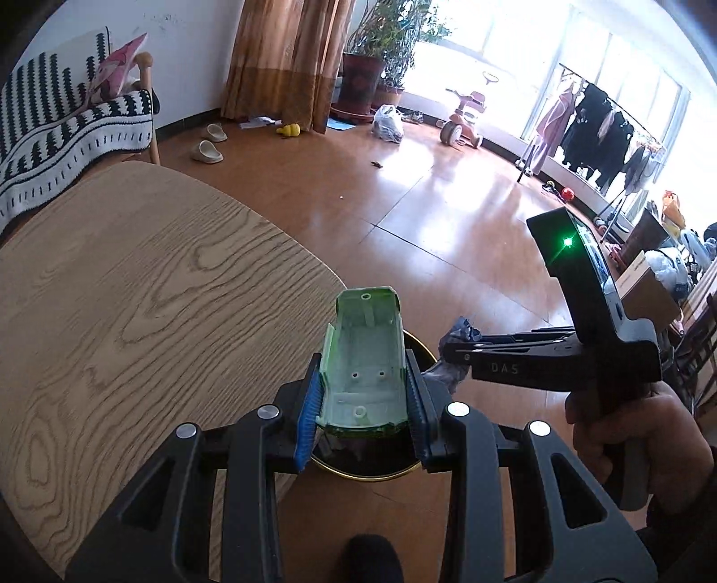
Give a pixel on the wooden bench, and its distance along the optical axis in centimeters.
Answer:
(135, 292), 16.6 centimeters

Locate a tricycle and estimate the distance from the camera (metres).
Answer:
(464, 119), 2.061 metres

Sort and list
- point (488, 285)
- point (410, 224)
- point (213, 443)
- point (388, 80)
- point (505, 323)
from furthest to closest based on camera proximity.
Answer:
point (388, 80) > point (410, 224) > point (488, 285) > point (505, 323) > point (213, 443)

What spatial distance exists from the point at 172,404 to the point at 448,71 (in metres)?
3.18

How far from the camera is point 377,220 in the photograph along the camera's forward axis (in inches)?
42.02

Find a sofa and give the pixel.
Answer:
[67,130]

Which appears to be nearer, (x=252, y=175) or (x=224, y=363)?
(x=224, y=363)

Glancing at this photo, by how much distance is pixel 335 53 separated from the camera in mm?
1203

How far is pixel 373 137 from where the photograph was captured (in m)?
1.77

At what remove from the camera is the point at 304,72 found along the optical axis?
1.29m

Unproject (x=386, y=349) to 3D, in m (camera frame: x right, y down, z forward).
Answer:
(0.011, 0.026, 0.118)

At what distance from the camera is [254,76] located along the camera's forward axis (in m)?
1.37

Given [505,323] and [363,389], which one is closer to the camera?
[363,389]

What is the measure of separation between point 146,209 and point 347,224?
0.82 m

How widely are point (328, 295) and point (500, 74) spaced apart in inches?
123.35

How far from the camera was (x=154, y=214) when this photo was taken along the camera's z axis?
225 mm

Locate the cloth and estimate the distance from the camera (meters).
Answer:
(460, 332), 0.232 meters

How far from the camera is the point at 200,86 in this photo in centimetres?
126.7

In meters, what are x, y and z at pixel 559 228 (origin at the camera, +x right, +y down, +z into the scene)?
(0.109, -0.034, 0.119)

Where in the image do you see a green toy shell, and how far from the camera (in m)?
[365, 354], 0.117 m

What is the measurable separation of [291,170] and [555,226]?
1.29 meters

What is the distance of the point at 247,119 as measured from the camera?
5.304 ft
